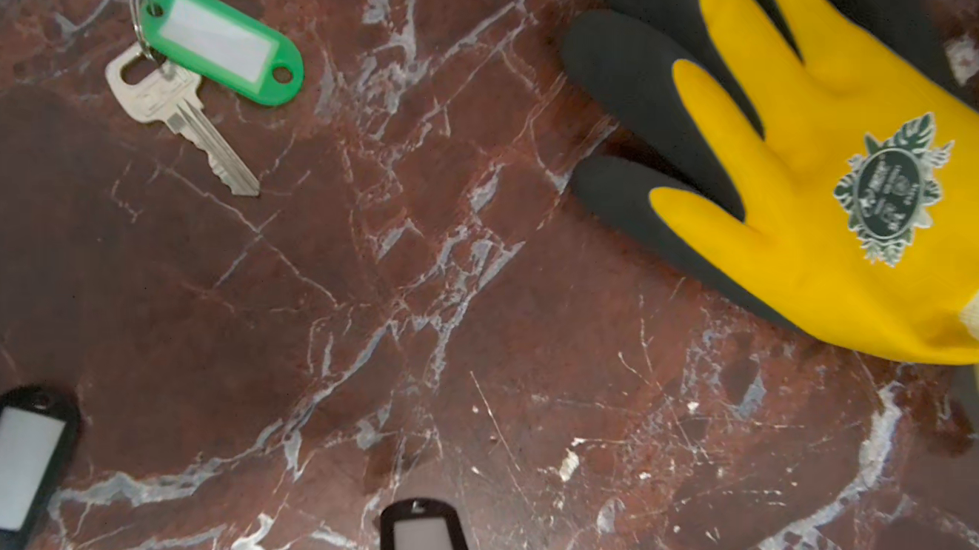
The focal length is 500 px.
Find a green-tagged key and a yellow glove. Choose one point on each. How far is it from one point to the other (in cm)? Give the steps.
Green-tagged key: pixel (189, 27), depth ≈ 14.9 cm
Yellow glove: pixel (866, 215), depth ≈ 16.8 cm
Offset in the image plane ≈ 22.4 cm
Depth offset = 16.8 − 14.9 = 1.9 cm
Distance = √(offset in the image plane² + depth offset²) = √(22.4² + 1.9²) = 22.5 cm
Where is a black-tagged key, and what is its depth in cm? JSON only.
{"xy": [21, 450], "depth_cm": 13.6}
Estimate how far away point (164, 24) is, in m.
0.148
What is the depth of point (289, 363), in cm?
15.5
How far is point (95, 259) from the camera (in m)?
0.146
